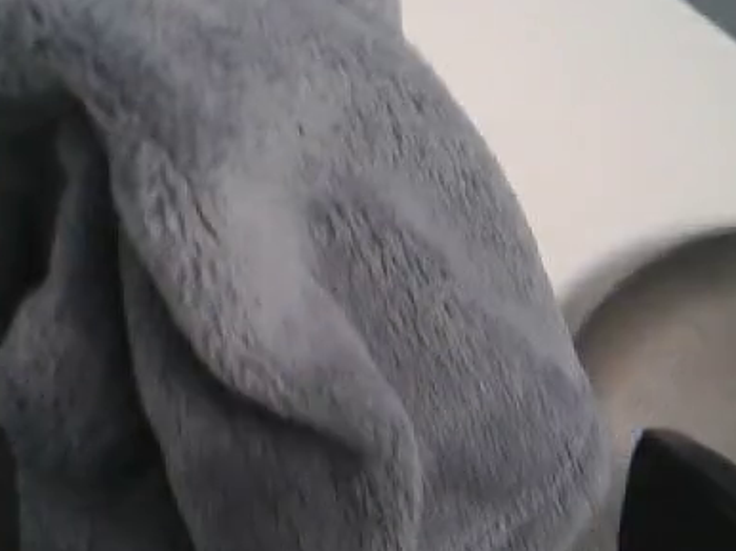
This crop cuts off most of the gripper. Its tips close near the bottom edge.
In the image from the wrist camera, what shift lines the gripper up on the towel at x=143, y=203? Left: 2.9 cm; up: 3.1 cm.
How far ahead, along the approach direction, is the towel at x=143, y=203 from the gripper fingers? 5.1 cm.
